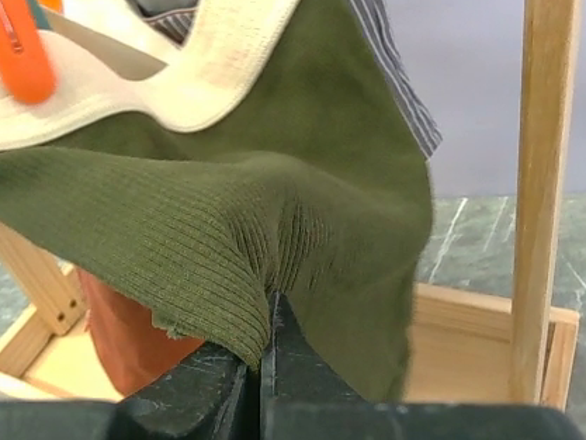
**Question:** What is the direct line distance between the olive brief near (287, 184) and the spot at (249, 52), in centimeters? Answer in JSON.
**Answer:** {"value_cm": 10.2}

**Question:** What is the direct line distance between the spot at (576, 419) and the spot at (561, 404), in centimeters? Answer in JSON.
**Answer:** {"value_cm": 4.6}

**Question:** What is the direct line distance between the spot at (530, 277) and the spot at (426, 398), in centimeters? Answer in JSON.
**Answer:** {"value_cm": 24.8}

